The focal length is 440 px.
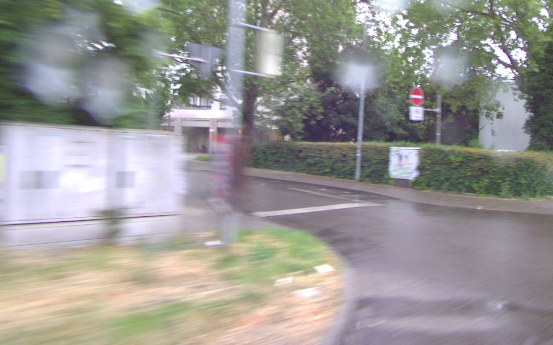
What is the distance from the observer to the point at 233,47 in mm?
5579

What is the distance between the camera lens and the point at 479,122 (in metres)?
34.5

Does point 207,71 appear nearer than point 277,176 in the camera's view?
Yes

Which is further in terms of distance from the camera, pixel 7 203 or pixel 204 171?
pixel 204 171

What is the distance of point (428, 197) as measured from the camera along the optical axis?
13.7 m

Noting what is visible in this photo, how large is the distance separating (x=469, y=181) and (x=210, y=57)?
30.9ft

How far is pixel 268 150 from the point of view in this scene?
939 inches

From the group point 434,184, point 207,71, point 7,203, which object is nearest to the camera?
point 7,203

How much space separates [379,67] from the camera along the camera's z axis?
28813 millimetres

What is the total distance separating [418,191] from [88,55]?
10921 millimetres

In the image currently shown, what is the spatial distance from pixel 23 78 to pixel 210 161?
20968 millimetres

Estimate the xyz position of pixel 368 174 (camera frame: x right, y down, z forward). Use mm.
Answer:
(3771, 77, 17775)

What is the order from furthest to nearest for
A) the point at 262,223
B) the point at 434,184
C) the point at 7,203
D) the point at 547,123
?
the point at 547,123 > the point at 434,184 > the point at 262,223 > the point at 7,203

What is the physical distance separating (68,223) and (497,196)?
12645 millimetres

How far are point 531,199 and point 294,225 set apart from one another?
9.28 m

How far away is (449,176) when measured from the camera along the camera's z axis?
1475 cm

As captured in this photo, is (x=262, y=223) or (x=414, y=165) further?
(x=414, y=165)

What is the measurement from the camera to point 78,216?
18.0ft

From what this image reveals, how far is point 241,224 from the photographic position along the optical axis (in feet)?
26.6

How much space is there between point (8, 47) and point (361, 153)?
13.3 m

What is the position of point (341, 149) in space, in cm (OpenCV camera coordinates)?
(285, -95, 1907)

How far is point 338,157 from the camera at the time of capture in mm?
19288

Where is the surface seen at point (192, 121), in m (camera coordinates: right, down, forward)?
(-9.92, -5.82, 53.40)
